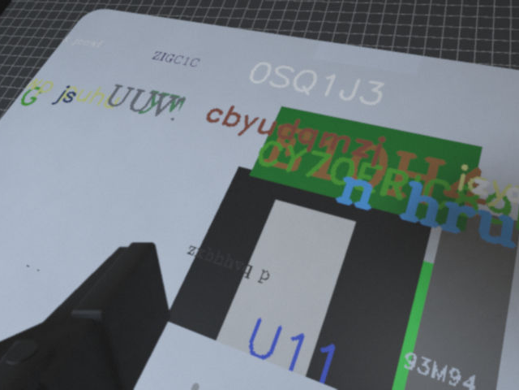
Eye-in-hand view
The spot at pixel (186, 250) is at a depth of 187 mm.
The gap from the gripper tips to the spot at pixel (37, 183) is around 202 mm.
The lateral shift required before the jaws line up with the spot at pixel (186, 250) is 74 mm left.
